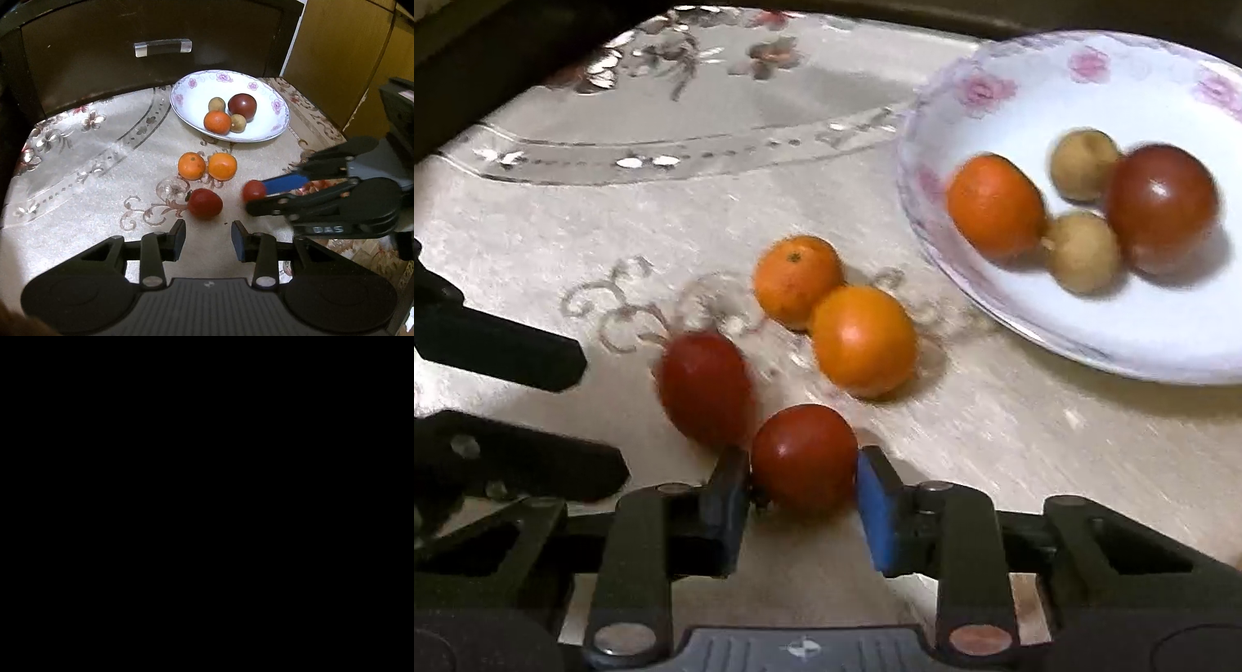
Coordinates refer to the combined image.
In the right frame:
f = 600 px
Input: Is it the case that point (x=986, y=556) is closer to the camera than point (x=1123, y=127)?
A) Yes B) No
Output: A
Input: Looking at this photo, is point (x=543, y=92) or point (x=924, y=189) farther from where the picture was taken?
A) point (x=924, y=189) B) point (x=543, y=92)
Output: B
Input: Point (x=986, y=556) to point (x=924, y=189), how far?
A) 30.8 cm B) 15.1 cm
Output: B
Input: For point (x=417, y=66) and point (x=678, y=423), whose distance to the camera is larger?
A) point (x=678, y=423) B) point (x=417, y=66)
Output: B
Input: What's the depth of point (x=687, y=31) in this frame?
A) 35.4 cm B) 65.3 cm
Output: A
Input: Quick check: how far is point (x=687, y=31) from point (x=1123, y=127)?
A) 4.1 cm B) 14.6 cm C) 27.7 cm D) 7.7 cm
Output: C
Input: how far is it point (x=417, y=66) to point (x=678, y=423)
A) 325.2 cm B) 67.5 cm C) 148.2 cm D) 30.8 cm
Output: D
